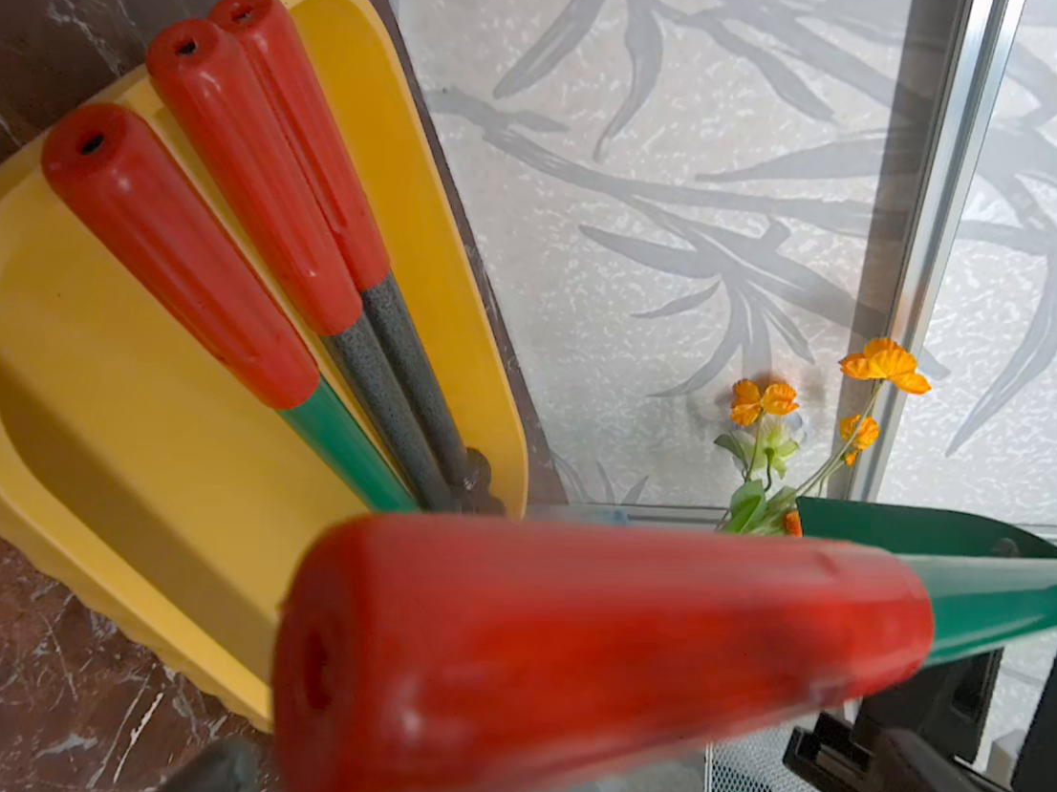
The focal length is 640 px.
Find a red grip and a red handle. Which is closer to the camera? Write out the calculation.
Red grip: pixel (109, 165), depth ≈ 14.5 cm
Red handle: pixel (204, 78), depth ≈ 17.3 cm
Comparison: 14.5 < 17.3
Closer to the camera: red grip
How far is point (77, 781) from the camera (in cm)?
23.6
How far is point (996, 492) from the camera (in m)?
0.790
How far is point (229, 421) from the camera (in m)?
0.299
